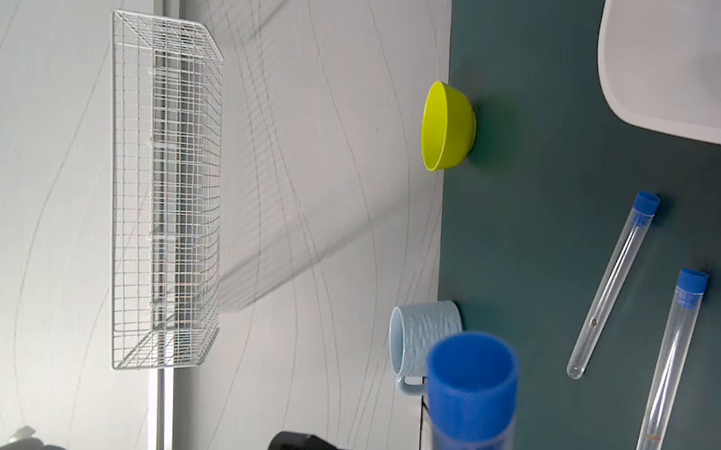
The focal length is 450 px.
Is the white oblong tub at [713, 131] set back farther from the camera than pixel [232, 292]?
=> No.
